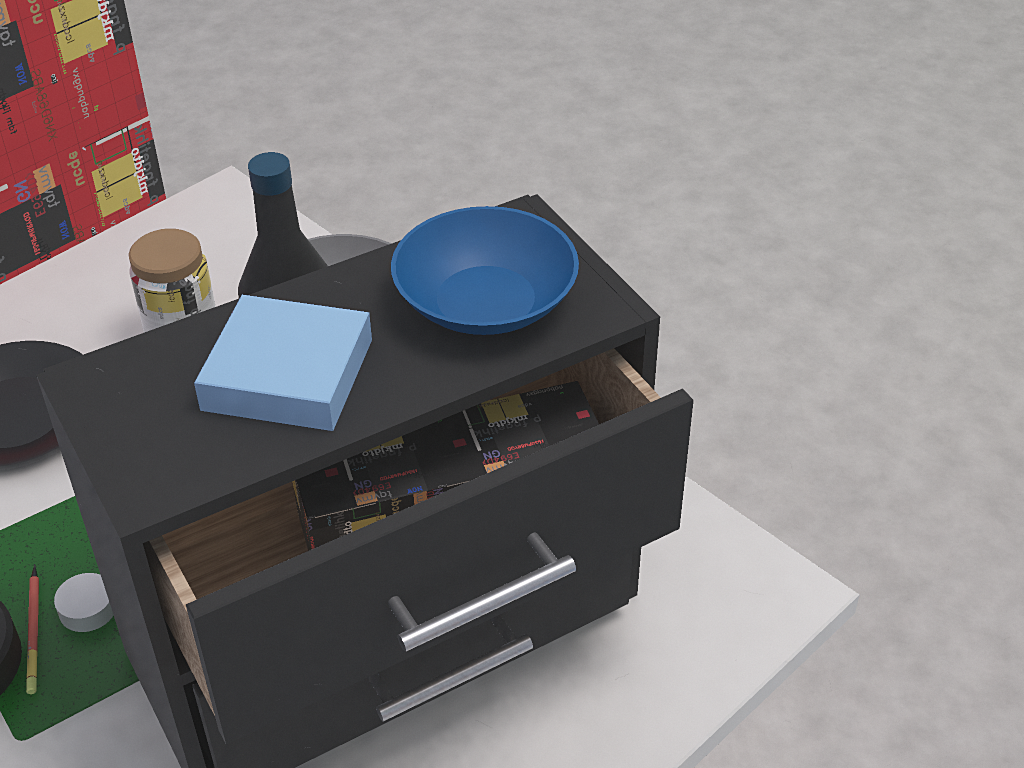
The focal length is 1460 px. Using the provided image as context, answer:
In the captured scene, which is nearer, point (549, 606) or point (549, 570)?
point (549, 570)

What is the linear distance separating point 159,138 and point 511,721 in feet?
7.32

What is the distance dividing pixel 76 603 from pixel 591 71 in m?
2.31

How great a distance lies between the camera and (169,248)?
1287 mm

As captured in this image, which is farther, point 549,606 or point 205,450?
point 549,606

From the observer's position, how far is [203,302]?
4.290 feet

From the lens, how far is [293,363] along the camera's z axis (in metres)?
0.88

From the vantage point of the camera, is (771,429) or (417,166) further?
(417,166)

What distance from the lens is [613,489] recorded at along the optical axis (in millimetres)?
929

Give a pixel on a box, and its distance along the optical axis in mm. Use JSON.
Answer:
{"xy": [284, 362], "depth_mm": 885}

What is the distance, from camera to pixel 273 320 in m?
0.91

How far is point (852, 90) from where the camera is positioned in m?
3.15

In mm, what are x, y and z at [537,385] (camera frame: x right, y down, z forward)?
(19, 1, 1082)

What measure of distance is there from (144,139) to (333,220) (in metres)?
1.13

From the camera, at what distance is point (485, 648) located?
3.484 feet

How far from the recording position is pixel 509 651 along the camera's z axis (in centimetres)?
101.7

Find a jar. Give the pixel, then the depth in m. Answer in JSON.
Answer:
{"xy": [169, 277], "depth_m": 1.270}

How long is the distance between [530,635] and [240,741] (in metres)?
0.23

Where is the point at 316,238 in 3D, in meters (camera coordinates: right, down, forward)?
(-0.189, -0.141, 1.416)
